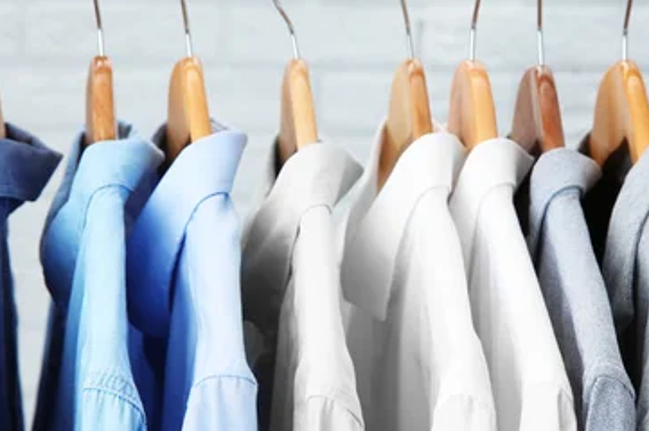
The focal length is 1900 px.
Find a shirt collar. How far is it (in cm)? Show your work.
Pixel: (173, 221)
Edges: (132, 322), (218, 124)
Size in the image = sqrt((218 - 132)^2 + (322 - 124)^2) = 216 px
Actual size ≈ 13.8 cm
Distance from the camera = focal length * actual size / size in the image = 1900 * 13.8 / 216 = 121.4 cm
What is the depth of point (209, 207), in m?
1.19
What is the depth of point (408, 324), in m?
1.24
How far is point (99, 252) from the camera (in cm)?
116.2
